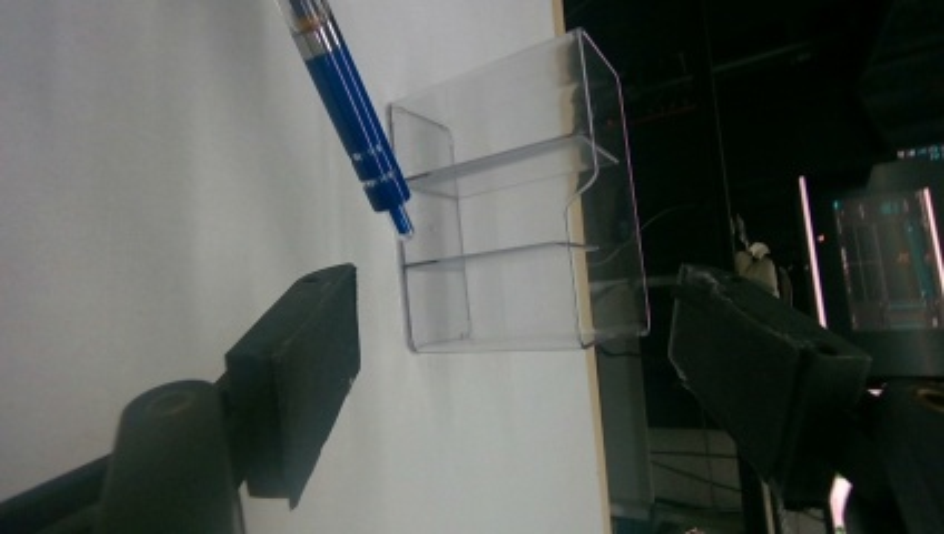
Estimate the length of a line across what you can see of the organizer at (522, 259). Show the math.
Real size ≈ 12.1 cm
Edges: (498, 62), (530, 347)
Size in the image = √((530 − 498)² + (347 − 62)²) = 287 px
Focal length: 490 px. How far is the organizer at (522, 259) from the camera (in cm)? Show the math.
Depth = focal length × real size ÷ size in the image = 490 × 12.1 ÷ 287 = 20.7 cm
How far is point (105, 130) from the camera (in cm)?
13.5
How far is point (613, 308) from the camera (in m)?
0.23
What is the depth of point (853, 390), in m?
0.07
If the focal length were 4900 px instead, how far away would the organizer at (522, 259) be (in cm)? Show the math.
Depth = focal length × real size ÷ size in the image = 4900 × 12.1 ÷ 287 = 206.6 cm
